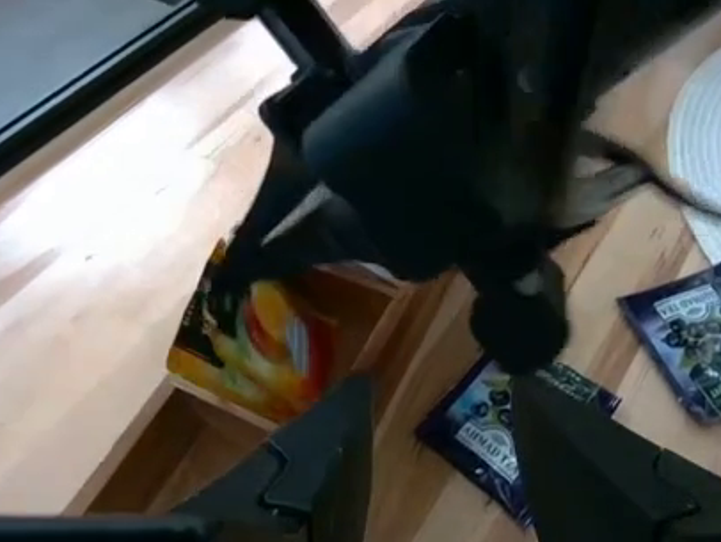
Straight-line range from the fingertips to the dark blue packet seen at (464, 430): 164 mm.
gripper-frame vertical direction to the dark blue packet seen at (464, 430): Down.
